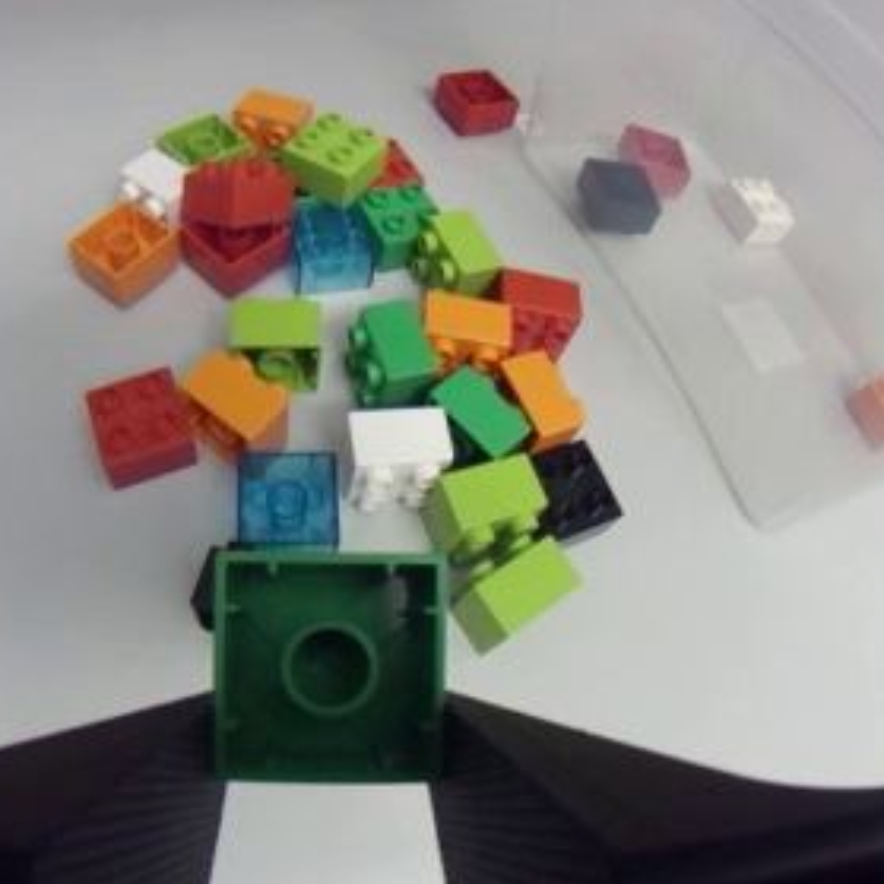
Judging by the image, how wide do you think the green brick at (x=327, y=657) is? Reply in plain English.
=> Side to side, the width of the green brick at (x=327, y=657) is about 3.2 cm.
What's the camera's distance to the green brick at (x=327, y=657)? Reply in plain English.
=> In camera coordinates, the green brick at (x=327, y=657) has a depth of 10.2 cm.
